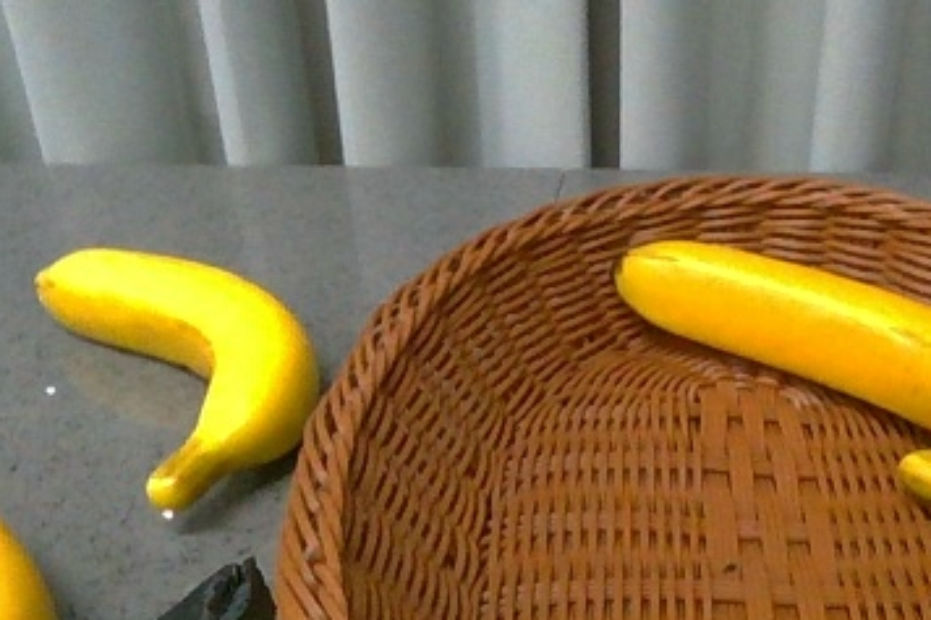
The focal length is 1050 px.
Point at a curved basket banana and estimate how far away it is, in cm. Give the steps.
Location: (817, 323)
Edges: (834, 388), (879, 288)
Size in the image = √((879 − 834)² + (388 − 288)²) = 110 px
True size ≈ 4.0 cm
Distance = focal length × true size / size in the image = 1050 × 4.0 / 110 = 38.2 cm
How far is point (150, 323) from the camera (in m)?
0.415
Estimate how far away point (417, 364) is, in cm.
34.0
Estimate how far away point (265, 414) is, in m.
0.360
